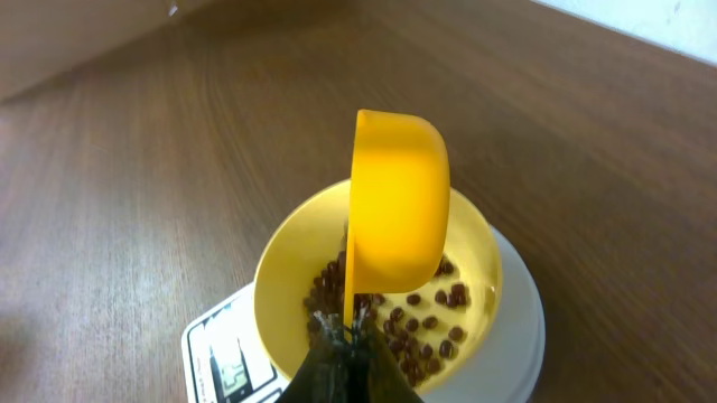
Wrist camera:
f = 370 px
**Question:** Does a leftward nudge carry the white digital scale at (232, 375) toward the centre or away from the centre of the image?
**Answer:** away from the centre

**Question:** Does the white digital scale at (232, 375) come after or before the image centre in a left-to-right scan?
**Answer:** before

